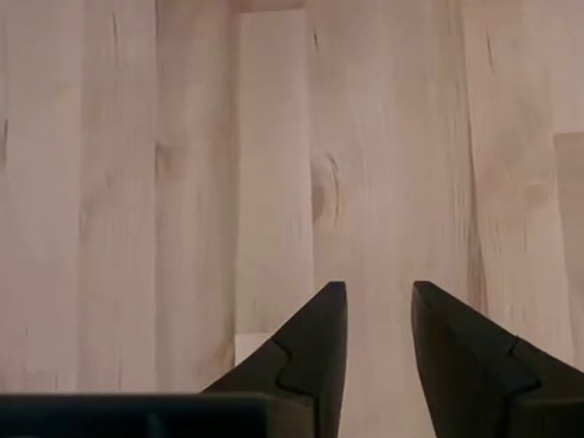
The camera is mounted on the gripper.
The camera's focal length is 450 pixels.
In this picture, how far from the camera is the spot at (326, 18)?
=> The spot at (326, 18) sits about 0.263m away.
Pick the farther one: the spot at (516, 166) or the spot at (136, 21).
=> Looks like the spot at (136, 21).
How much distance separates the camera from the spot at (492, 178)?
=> Depth: 0.239m.
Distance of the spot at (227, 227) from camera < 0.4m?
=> yes
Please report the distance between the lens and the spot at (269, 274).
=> 0.252m or so.
